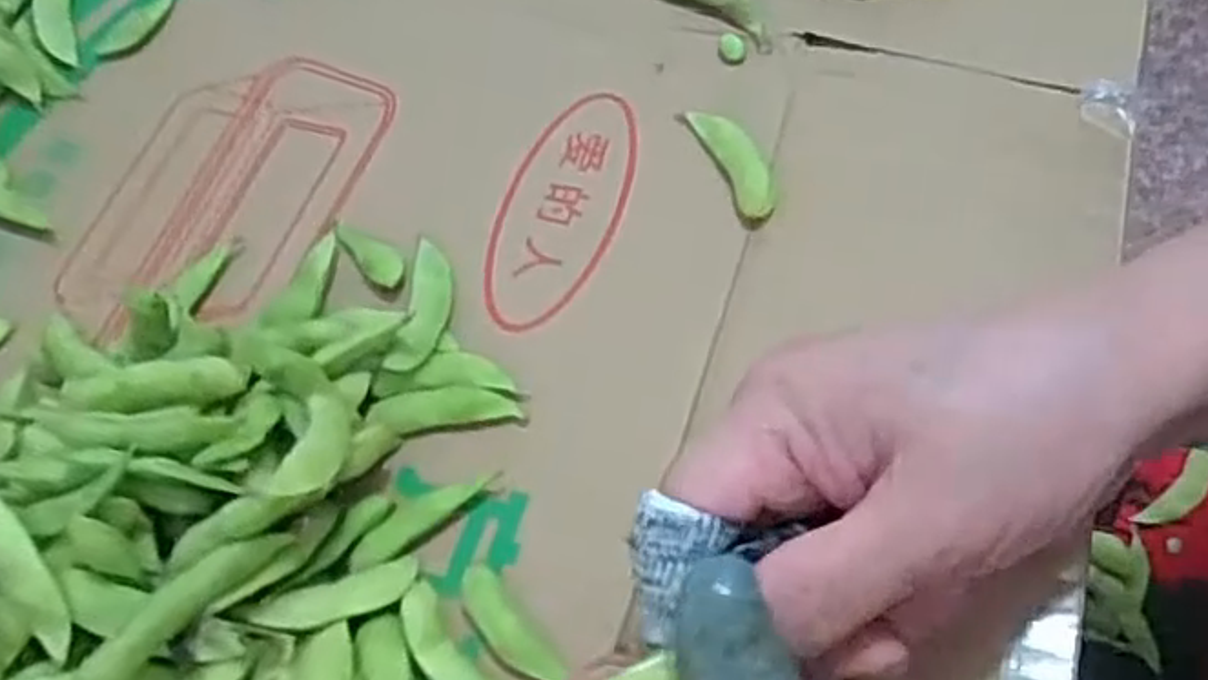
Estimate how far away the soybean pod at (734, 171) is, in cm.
37.7
